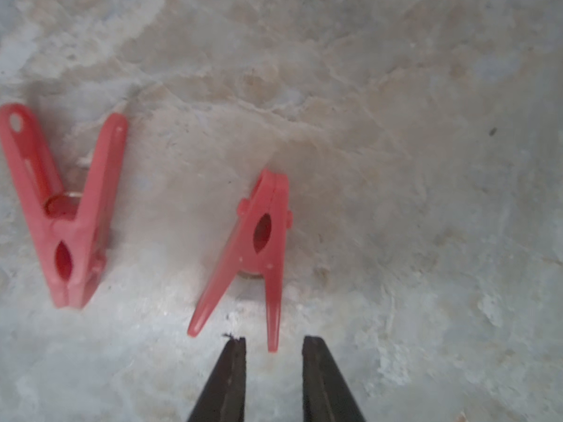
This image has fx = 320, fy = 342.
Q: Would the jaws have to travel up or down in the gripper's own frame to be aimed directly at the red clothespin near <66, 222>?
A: up
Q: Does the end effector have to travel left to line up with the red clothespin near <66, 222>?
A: Yes
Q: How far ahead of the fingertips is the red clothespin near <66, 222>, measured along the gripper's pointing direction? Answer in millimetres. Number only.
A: 10
